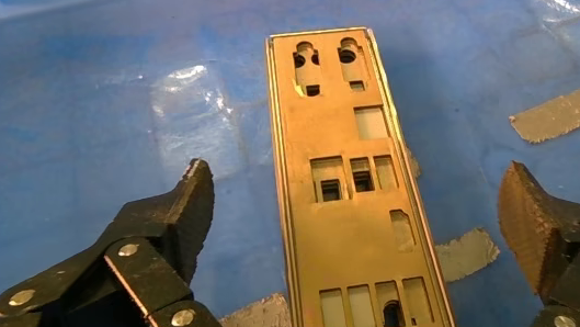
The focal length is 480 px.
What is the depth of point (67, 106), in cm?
20.2
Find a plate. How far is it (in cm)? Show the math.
Location: (355, 213)
Edges: (280, 215), (420, 200)
Size in the image = sqrt((420 - 280)^2 + (215 - 200)^2) = 141 px
Actual size ≈ 4.7 cm
Depth = focal length * actual size / size in the image = 480 * 4.7 / 141 = 16.0 cm
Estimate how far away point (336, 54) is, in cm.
19.9
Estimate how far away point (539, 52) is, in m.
0.223
